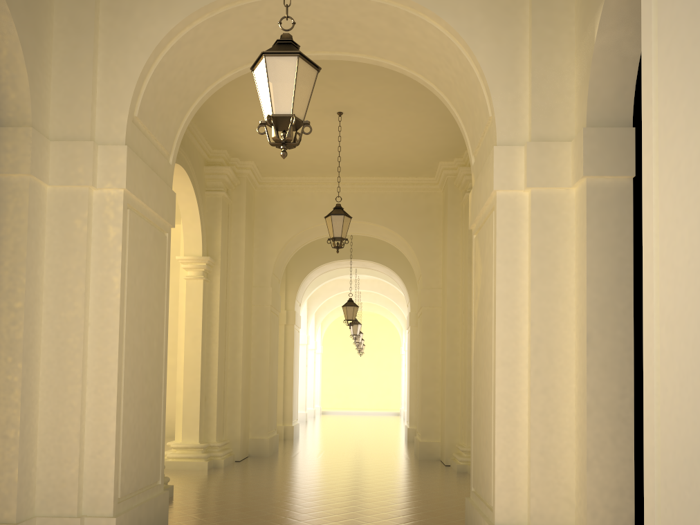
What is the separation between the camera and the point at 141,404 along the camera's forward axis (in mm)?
6270

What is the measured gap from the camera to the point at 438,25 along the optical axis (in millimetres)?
6498

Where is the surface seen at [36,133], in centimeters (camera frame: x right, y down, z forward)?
(-288, -117, 581)

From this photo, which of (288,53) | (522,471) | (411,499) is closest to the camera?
(288,53)

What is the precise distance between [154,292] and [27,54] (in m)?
2.49

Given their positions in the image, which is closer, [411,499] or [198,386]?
[411,499]

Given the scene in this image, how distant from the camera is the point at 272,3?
6694 mm

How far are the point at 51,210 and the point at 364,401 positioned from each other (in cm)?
3545

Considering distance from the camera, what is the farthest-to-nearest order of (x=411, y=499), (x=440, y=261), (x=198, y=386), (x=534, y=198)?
(x=440, y=261)
(x=198, y=386)
(x=411, y=499)
(x=534, y=198)

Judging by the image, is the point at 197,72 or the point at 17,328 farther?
the point at 197,72

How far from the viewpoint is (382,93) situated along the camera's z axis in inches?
421

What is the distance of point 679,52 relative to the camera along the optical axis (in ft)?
8.12

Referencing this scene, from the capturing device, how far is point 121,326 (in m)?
5.86

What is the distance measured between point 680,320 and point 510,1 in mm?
4865

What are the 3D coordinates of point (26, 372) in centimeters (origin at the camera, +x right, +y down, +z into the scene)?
(-295, 99, 543)

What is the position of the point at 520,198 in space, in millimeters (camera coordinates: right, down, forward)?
(1620, -599, 5921)

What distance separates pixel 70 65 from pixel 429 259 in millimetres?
9607

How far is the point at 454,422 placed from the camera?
41.7 ft

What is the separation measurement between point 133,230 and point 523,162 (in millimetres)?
3900

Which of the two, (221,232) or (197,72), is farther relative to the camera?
(221,232)

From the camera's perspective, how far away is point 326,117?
1163 cm

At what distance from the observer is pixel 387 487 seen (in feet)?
31.7

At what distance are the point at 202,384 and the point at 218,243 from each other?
297 centimetres
